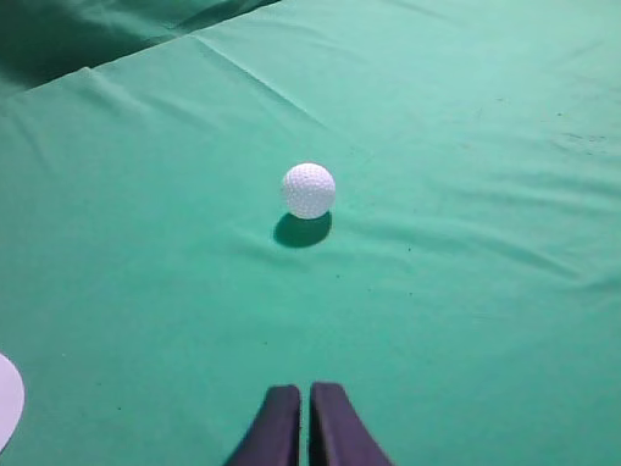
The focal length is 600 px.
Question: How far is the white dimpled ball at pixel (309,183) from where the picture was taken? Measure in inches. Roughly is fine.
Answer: Around 16 in.

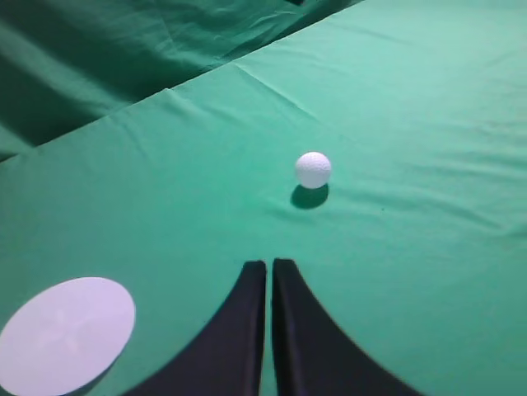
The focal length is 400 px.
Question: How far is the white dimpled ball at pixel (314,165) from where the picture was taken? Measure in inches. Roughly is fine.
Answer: Around 17 in.

